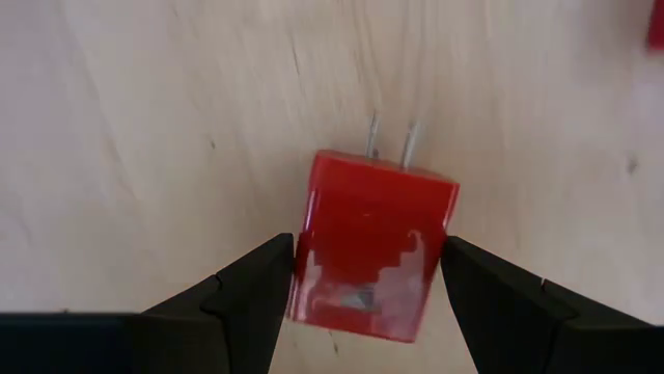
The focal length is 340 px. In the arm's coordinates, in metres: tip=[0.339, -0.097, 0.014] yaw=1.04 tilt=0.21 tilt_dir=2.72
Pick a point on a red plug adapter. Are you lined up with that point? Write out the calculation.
Red plug adapter: at (381, 203)
Spot straight below the gripper: (366, 249)
Offset right in the image ≈ 0.004 m
Offset up in the image ≈ 0.017 m
Image right, in the arm's axes = (cos(yaw), sin(yaw)) = (cos(1.04), sin(1.04)) = (0.506, 0.862)
Image up, in the arm's axes = (-sin(yaw), cos(yaw)) = (-0.862, 0.506)
Move = offset right * image right + offset up * image up = 0.004 * (0.506, 0.862) + 0.017 * (-0.862, 0.506) = (-0.013, 0.012) m
New position = tip + move = (0.339, -0.097) + (-0.013, 0.012) = (0.326, -0.085) m
Length of the move = sqrt((-0.013)^2 + 0.012^2) = 0.018 m
Lined up (within 0.02 m)? 0.018 < 0.02, so yes
